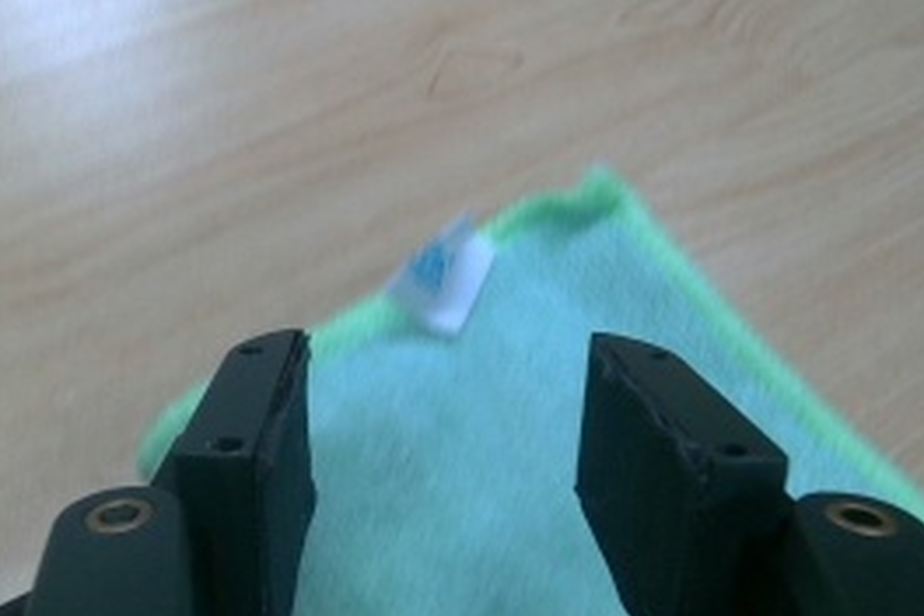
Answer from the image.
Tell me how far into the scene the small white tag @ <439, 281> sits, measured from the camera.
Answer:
The camera sees the small white tag @ <439, 281> at a depth of 6.6 in.
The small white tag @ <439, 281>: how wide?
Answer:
The physical width of the small white tag @ <439, 281> comes out to 0.7 in.
